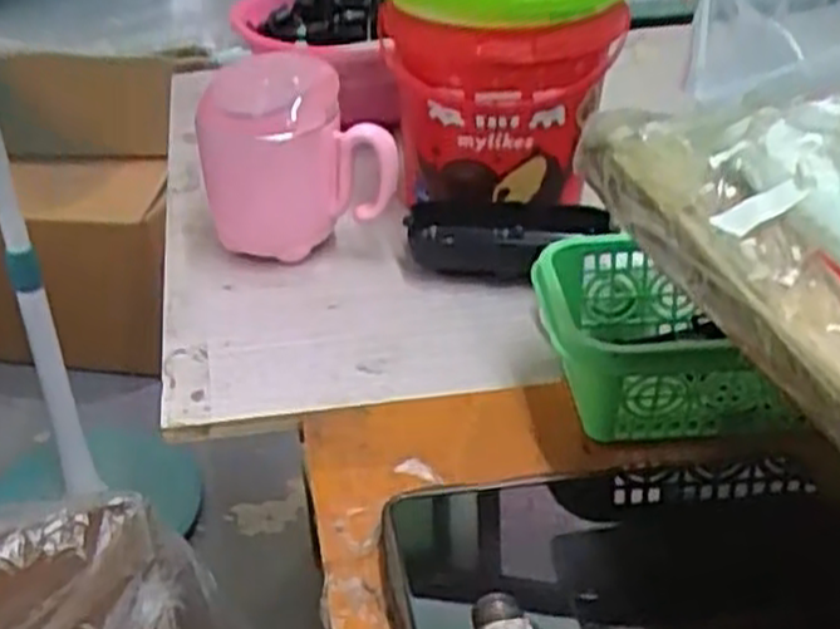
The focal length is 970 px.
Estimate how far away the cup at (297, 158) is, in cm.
55.5
